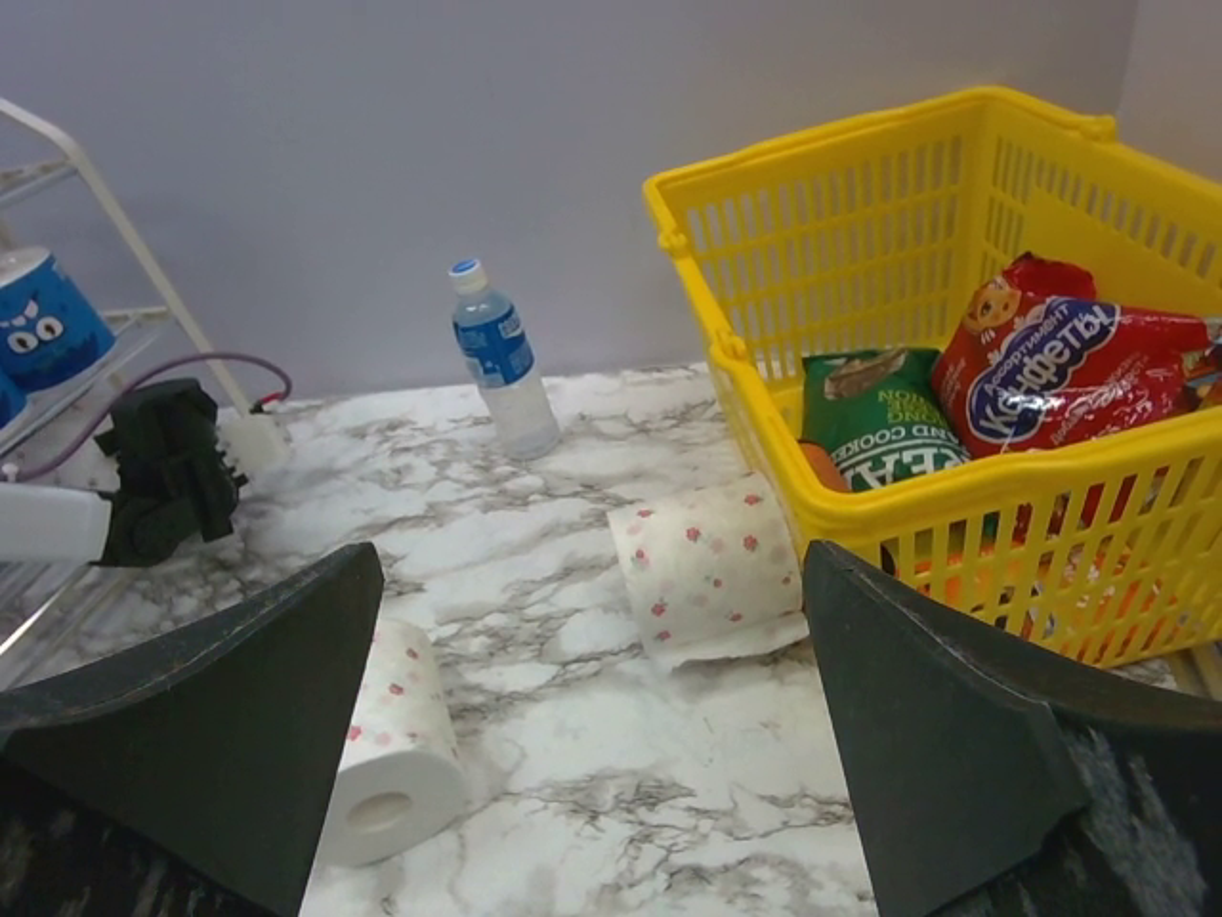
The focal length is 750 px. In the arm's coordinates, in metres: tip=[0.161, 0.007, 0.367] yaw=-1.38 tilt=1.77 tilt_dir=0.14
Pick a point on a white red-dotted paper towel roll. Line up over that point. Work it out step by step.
White red-dotted paper towel roll: at (707, 554)
Going straight down, the gripper lands: below the image
Offset right in the image ≈ 0.012 m
Offset up in the image ≈ 0.250 m
Image right, in the arm's axes = (cos(yaw), sin(yaw)) = (cos(-1.38), sin(-1.38)) = (0.190, -0.982)
Image up, in the arm's axes = (-sin(yaw), cos(yaw)) = (0.982, 0.190)
Move = offset right × image right + offset up × image up = 0.012 × (0.190, -0.982) + 0.250 × (0.982, 0.190) = (0.248, 0.036) m
Goal = tip + move = (0.161, 0.007) + (0.248, 0.036) = (0.409, 0.043) m
Length of the move = √(0.248² + 0.036²) = 0.251 m
Already lined up (within 0.02 m)? 0.251 ≥ 0.02, so no
